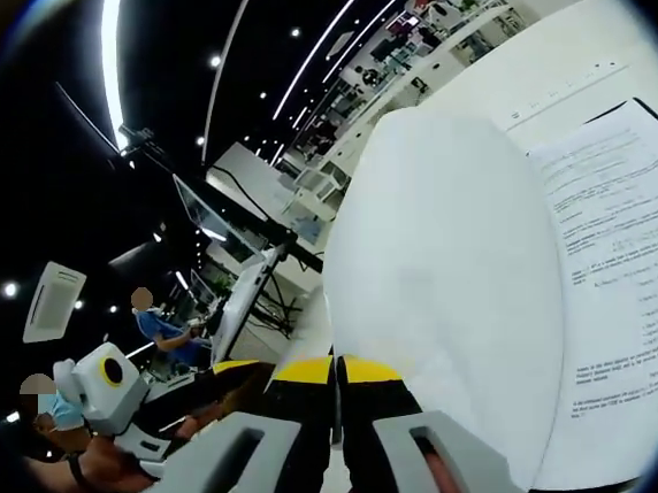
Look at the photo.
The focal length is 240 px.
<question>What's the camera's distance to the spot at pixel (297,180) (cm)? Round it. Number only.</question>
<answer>330</answer>
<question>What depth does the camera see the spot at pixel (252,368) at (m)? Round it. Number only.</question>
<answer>0.21</answer>
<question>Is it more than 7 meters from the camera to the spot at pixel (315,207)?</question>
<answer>Nope</answer>
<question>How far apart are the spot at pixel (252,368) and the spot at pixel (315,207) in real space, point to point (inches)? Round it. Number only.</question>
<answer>135</answer>
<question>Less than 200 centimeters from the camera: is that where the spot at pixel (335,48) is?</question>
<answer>Nope</answer>
